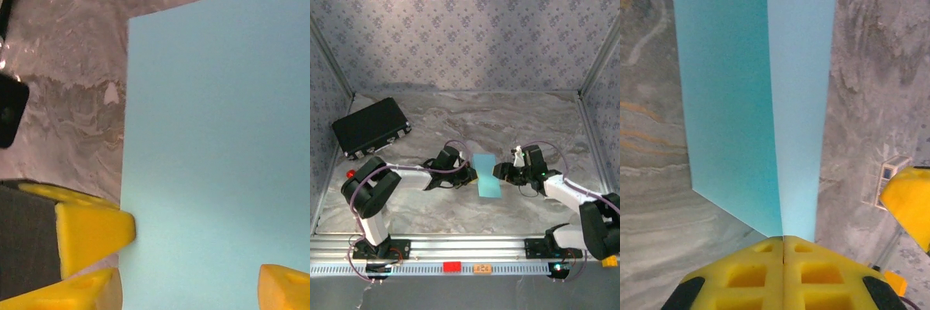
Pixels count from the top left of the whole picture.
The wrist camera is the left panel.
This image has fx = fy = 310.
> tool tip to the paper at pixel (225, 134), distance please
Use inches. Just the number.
4
